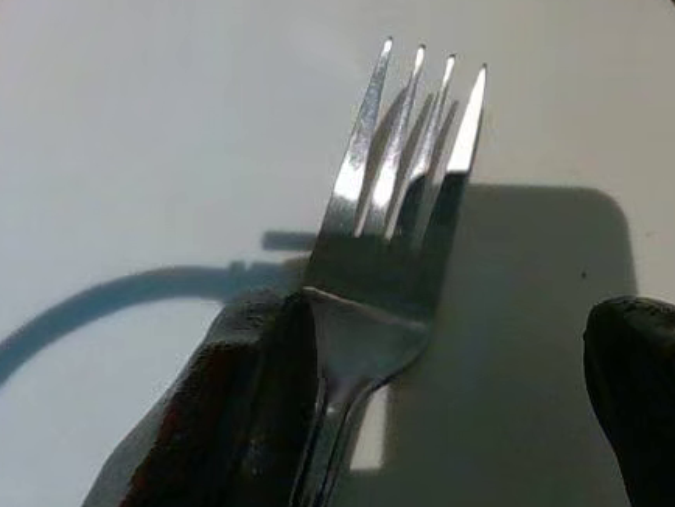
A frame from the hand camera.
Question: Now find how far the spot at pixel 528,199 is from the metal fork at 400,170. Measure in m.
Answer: 0.028 m.

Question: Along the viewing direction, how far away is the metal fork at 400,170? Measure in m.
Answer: 0.136 m.

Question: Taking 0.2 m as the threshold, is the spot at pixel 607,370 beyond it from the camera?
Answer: No.

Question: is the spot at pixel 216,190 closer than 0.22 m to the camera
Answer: Yes.

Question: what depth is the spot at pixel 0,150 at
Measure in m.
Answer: 0.133 m.

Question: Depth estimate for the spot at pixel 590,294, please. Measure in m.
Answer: 0.123 m.

